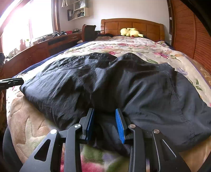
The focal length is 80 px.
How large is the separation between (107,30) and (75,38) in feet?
2.294

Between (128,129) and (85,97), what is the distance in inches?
3.23

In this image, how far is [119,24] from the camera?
130.6cm

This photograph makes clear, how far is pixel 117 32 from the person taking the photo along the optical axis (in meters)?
1.391

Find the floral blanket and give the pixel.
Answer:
(151,51)

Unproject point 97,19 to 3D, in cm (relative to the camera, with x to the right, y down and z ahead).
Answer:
(-18.3, -159.0, 138.6)

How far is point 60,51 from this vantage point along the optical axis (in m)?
1.130

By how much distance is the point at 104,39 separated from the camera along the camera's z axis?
132.6 centimetres

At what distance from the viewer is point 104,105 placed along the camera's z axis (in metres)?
0.125

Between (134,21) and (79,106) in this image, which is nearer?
(79,106)

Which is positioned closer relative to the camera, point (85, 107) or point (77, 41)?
point (85, 107)

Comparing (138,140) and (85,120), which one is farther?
(85,120)

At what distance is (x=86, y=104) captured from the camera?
0.124 meters

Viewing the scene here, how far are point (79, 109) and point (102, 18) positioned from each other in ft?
6.648

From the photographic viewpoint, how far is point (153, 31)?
1.140m

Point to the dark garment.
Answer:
(118, 82)

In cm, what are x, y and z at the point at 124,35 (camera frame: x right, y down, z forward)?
(36.6, -101.4, 130.4)

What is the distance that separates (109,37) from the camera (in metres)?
1.406

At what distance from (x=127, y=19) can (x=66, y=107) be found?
6.195ft
